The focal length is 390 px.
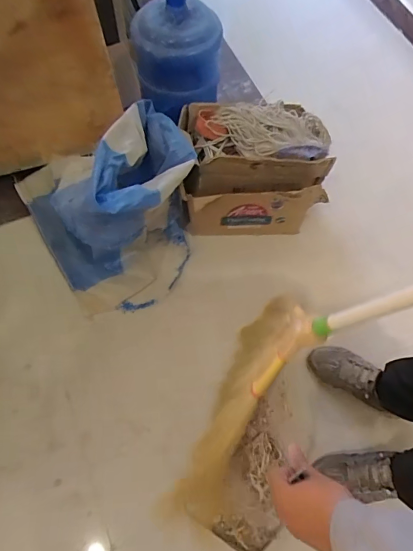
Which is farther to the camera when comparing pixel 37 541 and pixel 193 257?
pixel 193 257

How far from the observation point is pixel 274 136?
43.20 inches

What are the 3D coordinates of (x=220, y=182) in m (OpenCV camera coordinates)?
(0.038, -0.257, 1.090)

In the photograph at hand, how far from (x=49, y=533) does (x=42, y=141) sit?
3.713ft

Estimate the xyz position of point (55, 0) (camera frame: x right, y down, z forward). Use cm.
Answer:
(-44.0, -80.1, 115.2)

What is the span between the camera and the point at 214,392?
1076 millimetres

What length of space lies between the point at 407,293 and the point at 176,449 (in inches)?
28.76

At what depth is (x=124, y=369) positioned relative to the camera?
104.0cm

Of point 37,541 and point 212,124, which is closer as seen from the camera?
point 37,541

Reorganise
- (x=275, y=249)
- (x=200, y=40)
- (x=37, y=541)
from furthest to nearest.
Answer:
(x=275, y=249)
(x=200, y=40)
(x=37, y=541)

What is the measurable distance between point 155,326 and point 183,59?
738mm

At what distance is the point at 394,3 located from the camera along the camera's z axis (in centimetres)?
175.4

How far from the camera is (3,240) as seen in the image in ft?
3.87

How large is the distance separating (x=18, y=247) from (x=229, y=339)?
68.7 centimetres

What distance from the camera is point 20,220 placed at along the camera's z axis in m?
1.23

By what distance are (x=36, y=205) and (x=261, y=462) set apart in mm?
980

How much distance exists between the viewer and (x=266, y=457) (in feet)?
3.12

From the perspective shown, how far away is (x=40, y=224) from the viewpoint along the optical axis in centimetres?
123.1

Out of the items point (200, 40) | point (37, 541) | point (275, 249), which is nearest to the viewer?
point (37, 541)

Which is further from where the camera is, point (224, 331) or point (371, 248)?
point (371, 248)

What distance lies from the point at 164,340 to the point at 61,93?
2.635ft

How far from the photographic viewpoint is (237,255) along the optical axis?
1200mm

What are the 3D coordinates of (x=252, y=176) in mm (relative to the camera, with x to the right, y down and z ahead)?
(124, -268, 1070)
